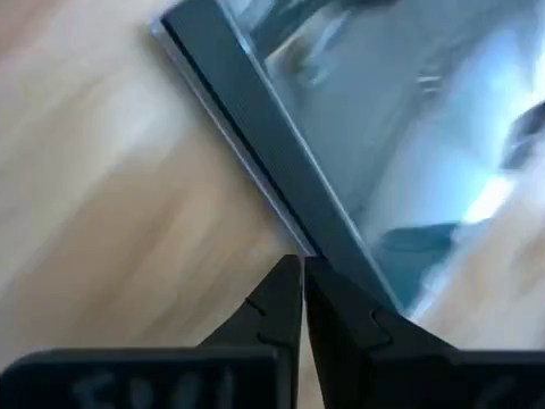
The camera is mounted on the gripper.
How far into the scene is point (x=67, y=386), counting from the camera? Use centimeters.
3.5 cm, roughly.
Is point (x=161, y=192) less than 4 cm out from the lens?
No.
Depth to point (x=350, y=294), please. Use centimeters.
7.9 cm.
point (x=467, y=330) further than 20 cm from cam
No.
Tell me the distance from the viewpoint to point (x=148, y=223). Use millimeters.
85 mm or so.
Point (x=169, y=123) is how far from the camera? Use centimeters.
Its depth is about 8.4 cm.
